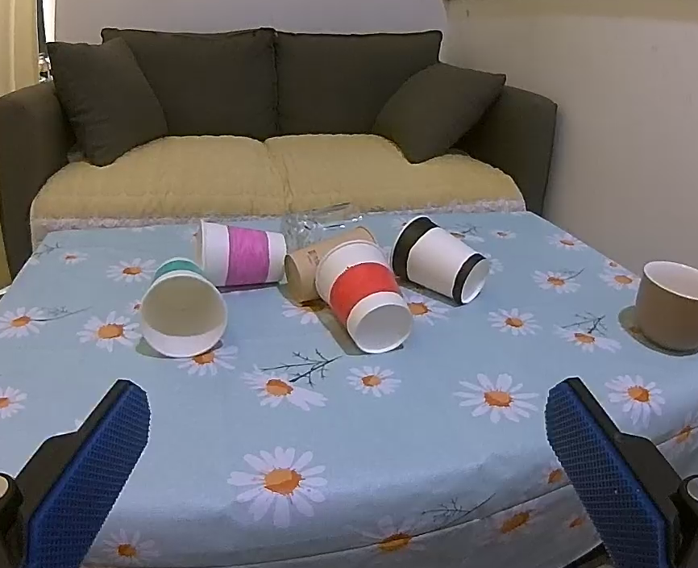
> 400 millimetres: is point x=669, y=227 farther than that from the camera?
yep
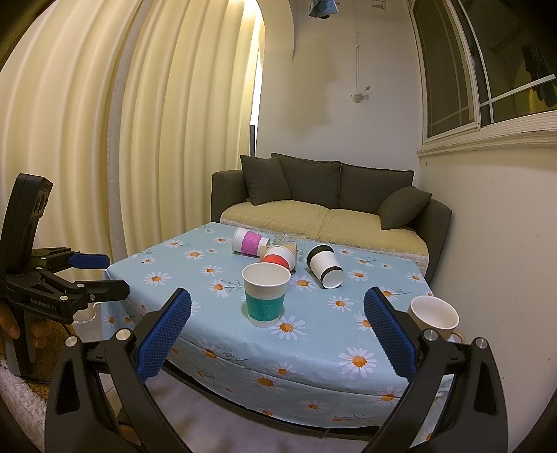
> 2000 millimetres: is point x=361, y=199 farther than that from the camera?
nope
